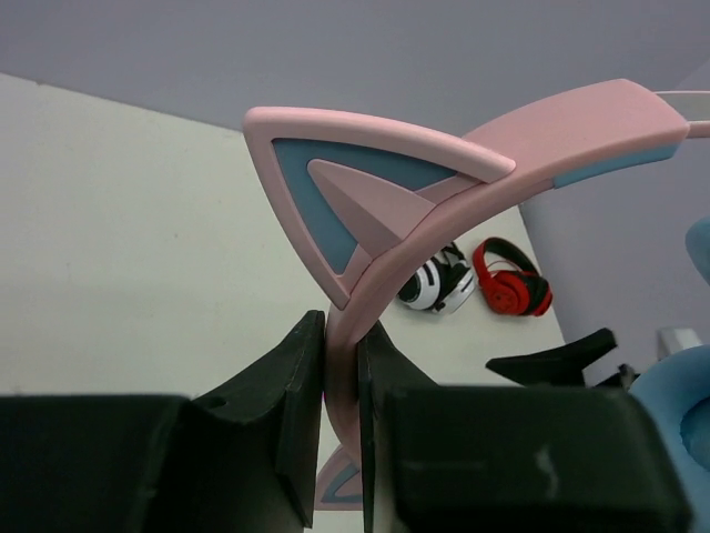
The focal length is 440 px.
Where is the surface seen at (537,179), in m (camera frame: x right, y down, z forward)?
(0.037, -0.019, 0.089)

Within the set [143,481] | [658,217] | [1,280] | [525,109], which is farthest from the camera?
[658,217]

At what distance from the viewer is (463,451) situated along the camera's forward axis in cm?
3.2

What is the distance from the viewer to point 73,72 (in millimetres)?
653

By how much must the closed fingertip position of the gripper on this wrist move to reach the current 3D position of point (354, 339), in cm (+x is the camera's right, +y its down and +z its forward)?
(0.5, 0.2, -2.8)

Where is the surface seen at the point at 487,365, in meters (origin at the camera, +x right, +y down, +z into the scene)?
(0.134, 0.097, 0.447)

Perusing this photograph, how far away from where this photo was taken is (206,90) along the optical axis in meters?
0.711

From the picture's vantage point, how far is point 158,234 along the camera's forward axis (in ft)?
2.076

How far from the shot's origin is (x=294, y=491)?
7.9 cm

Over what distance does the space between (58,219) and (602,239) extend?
99.9 cm

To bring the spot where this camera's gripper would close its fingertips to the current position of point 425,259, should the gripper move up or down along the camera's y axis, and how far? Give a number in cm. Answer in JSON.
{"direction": "up", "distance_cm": 2.0}

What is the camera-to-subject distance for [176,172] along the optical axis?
27.39 inches

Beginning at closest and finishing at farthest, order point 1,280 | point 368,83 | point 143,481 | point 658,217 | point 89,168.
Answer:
point 143,481
point 1,280
point 89,168
point 368,83
point 658,217

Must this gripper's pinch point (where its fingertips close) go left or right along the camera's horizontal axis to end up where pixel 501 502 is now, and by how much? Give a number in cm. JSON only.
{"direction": "right", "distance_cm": 1.6}

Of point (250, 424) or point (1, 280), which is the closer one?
point (250, 424)

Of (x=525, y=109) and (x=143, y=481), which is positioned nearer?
(x=143, y=481)

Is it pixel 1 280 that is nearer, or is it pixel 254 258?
pixel 1 280

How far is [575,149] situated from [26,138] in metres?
0.752

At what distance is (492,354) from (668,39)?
624mm

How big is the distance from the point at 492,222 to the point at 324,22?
0.582 meters

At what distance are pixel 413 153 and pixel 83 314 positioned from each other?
578mm

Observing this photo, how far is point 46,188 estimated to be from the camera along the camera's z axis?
0.590 meters

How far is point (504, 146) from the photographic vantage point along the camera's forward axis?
9.4cm

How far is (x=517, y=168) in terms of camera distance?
9.1cm

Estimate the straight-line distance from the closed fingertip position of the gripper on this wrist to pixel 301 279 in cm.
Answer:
56.5

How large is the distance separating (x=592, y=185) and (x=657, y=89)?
21.7 cm

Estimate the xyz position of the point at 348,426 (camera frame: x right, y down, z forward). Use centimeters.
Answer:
(-0.3, 4.6, 12.9)
